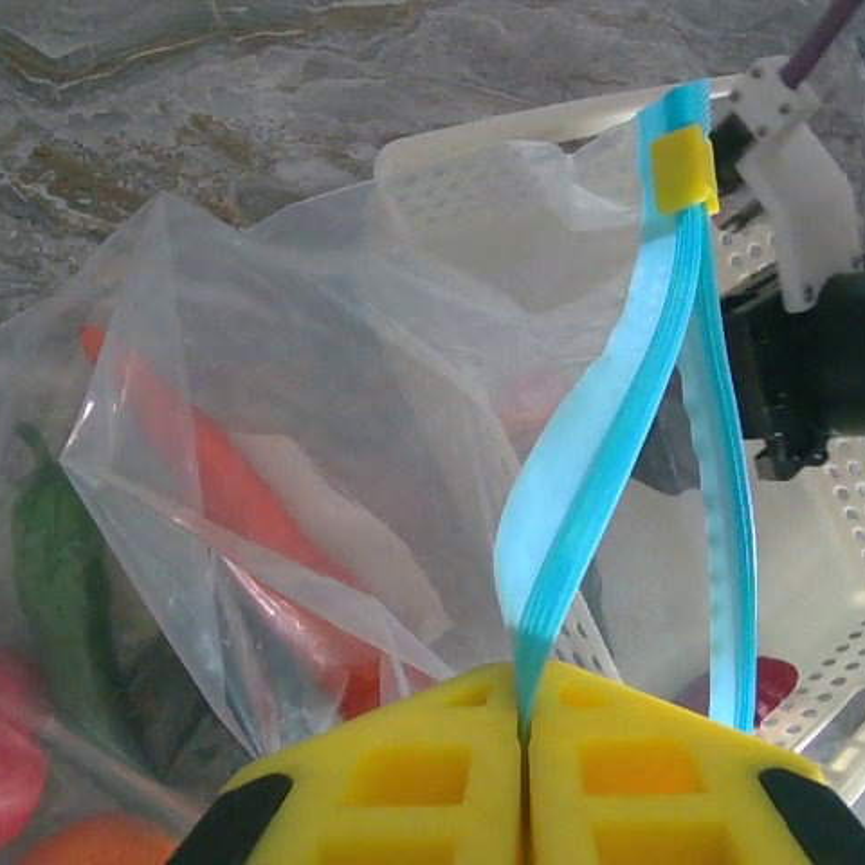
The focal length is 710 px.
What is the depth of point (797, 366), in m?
0.239
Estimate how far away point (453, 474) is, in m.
0.338
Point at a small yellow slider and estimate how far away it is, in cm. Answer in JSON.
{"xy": [683, 166], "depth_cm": 12.4}
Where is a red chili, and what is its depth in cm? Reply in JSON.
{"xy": [224, 478], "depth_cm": 28.3}
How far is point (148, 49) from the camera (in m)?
0.318
